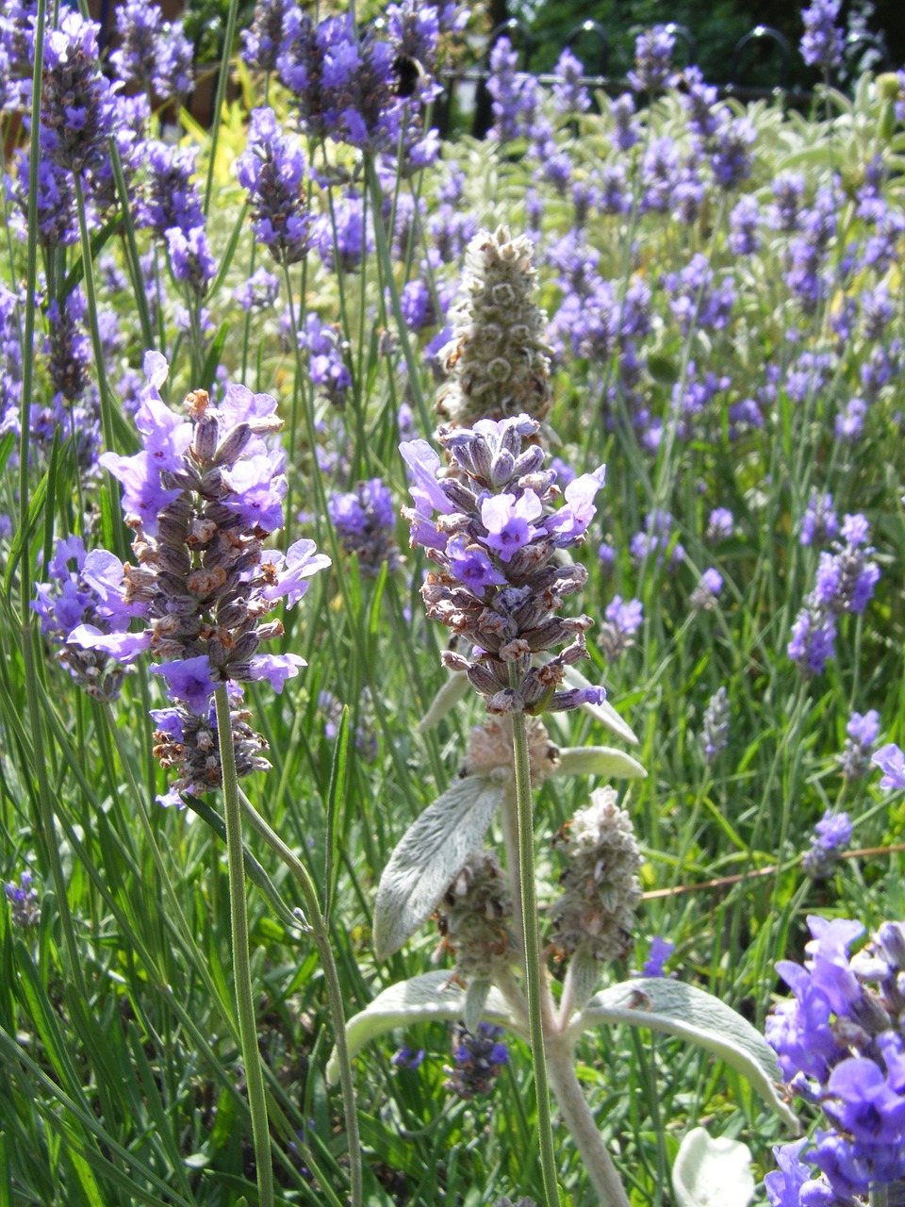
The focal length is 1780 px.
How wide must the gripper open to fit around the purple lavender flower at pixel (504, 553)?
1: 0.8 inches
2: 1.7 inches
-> 1: 0.8 inches
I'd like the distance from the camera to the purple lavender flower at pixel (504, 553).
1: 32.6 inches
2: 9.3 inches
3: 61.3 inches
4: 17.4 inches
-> 2: 9.3 inches
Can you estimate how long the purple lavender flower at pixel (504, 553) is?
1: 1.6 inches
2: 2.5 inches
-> 1: 1.6 inches
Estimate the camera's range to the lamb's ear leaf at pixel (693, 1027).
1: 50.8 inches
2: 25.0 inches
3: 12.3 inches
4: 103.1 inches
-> 3: 12.3 inches
